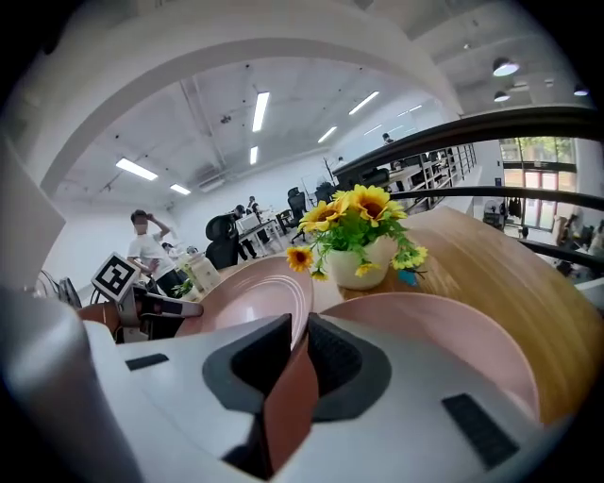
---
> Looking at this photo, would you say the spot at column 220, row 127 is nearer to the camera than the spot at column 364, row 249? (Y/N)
N.
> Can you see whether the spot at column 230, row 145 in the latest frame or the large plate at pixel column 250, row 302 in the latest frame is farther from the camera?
The spot at column 230, row 145 in the latest frame.
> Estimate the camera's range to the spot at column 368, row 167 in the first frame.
About 66 centimetres.
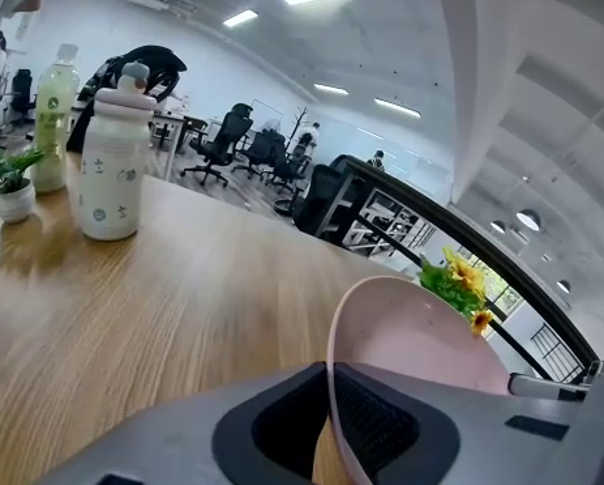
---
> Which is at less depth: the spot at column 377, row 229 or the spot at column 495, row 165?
The spot at column 377, row 229.
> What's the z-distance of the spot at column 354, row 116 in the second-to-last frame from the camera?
About 386 centimetres.
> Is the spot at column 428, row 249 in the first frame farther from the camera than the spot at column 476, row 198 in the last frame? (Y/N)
N.
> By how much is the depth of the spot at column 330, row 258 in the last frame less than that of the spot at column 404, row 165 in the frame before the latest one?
145 centimetres.
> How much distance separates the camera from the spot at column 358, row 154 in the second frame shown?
About 526 centimetres.
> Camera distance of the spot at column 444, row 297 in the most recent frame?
About 25 centimetres.
